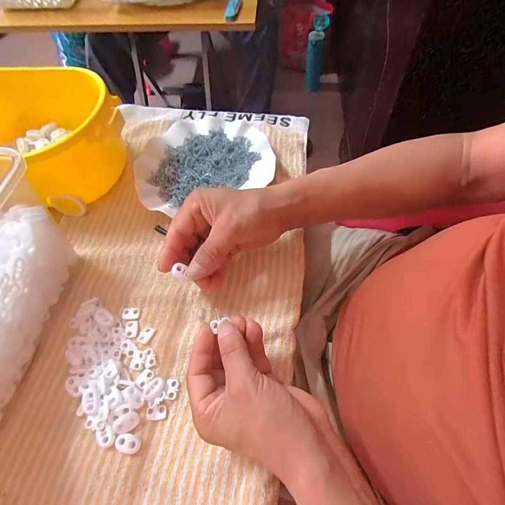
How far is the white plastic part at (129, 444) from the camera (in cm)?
27.9
